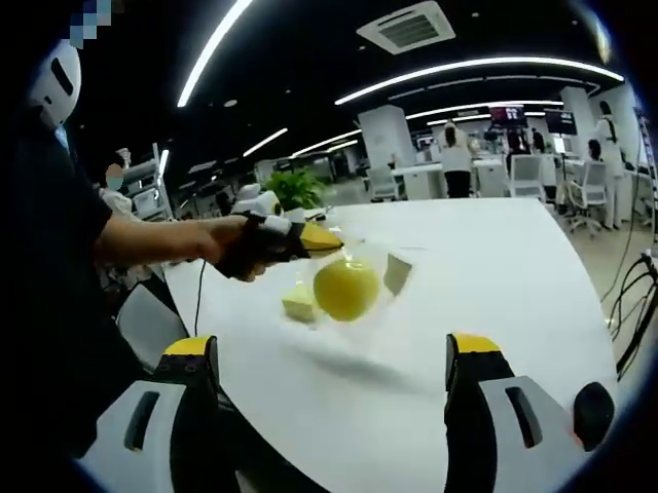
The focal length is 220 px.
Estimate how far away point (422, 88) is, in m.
3.868
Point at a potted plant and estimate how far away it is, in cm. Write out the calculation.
Location: (298, 189)
Edge pixels: (293, 172), (296, 211)
Size in pixels = sqrt((296 - 293)**2 + (211 - 172)**2) = 39 px
Actual size ~ 18.8 cm
Depth = focal length * actual size / size in pixels = 220 * 18.8 / 39 = 106.1 cm
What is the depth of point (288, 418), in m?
0.210
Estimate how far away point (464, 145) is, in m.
2.078
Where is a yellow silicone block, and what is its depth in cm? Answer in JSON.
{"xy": [300, 302], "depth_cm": 40.8}
